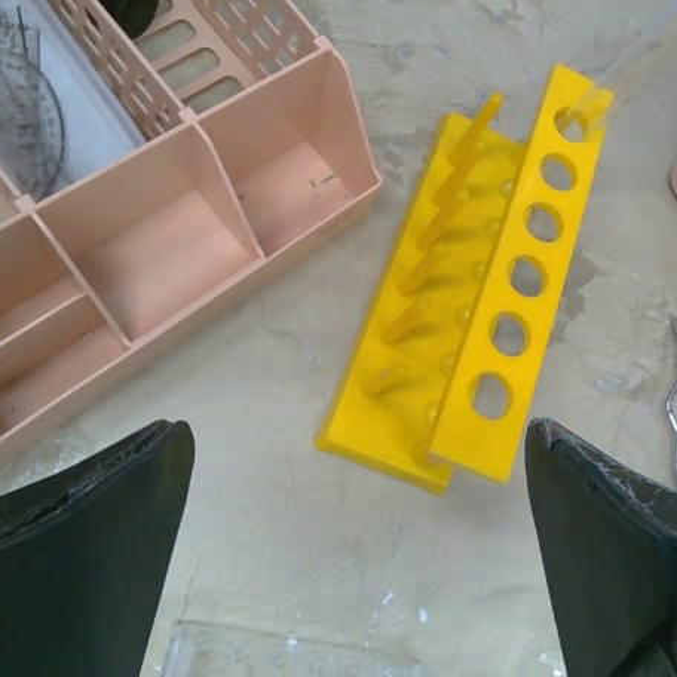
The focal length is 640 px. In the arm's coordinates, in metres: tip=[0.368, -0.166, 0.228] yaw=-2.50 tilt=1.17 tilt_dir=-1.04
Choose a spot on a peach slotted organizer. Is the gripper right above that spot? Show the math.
Peach slotted organizer: pixel (220, 175)
Spot straight below the gripper: (275, 493)
Offset right in the image ≈ -0.042 m
Offset up in the image ≈ 0.140 m
Image right, in the arm's axes = (cos(yaw), sin(yaw)) = (cos(-2.50), sin(-2.50)) = (-0.801, -0.598)
Image up, in the arm's axes = (-sin(yaw), cos(yaw)) = (0.598, -0.801)
Move = offset right × image right + offset up × image up = -0.042 × (-0.801, -0.598) + 0.140 × (0.598, -0.801) = (0.117, -0.087) m
Goal = tip + move = (0.368, -0.166) + (0.117, -0.087) = (0.485, -0.253) m
Length of the move = √(0.117² + (-0.087)²) = 0.146 m
Lined up (within 0.02 m)? 0.146 ≥ 0.02, so no
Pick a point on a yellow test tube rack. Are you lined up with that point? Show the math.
Yellow test tube rack: pixel (508, 238)
Spot straight below the gripper: (275, 493)
Offset right in the image ≈ 0.097 m
Offset up in the image ≈ 0.116 m
Image right, in the arm's axes = (cos(yaw), sin(yaw)) = (cos(-2.50), sin(-2.50)) = (-0.801, -0.598)
Image up, in the arm's axes = (-sin(yaw), cos(yaw)) = (0.598, -0.801)
Move = offset right × image right + offset up × image up = 0.097 × (-0.801, -0.598) + 0.116 × (0.598, -0.801) = (-0.008, -0.151) m
Goal = tip + move = (0.368, -0.166) + (-0.008, -0.151) = (0.360, -0.317) m
Length of the move = √((-0.008)² + (-0.151)²) = 0.151 m
Lined up (within 0.02 m)? 0.151 ≥ 0.02, so no
